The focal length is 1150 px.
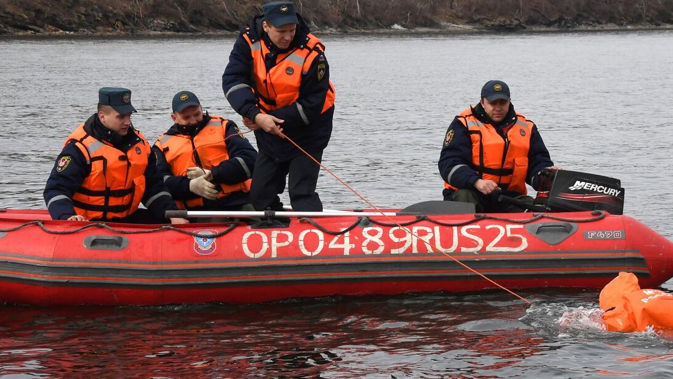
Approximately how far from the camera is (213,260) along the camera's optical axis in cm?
790

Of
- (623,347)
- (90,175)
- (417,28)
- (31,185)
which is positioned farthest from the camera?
(417,28)

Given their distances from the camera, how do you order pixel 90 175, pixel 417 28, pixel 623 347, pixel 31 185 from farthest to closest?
pixel 417 28 > pixel 31 185 > pixel 90 175 > pixel 623 347

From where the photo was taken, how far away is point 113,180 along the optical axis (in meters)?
8.09

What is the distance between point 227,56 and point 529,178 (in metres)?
29.2

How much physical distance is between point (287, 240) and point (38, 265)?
168 centimetres

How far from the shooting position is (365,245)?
7.98 m

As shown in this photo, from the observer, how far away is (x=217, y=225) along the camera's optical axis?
26.5ft

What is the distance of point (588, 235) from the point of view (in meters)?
8.04

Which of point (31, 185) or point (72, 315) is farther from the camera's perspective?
point (31, 185)

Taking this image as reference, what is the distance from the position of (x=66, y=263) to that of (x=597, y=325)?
3540 mm

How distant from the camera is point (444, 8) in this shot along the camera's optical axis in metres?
57.0

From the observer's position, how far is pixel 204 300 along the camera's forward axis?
802 cm

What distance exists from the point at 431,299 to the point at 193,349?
6.13 ft

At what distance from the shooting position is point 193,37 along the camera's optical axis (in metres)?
44.9

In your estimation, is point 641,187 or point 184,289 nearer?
point 184,289

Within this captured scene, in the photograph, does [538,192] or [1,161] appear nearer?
[538,192]

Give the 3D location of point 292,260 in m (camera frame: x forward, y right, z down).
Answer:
(7.94, -0.30, 0.48)

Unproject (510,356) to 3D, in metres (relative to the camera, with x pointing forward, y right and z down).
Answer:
(6.76, 1.03, 0.98)

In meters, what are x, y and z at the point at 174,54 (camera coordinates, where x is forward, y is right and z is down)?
(36.09, -5.03, -4.21)

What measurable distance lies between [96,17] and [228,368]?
128 ft

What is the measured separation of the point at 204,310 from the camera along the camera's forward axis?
7.98m

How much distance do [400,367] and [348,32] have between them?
45.5 meters
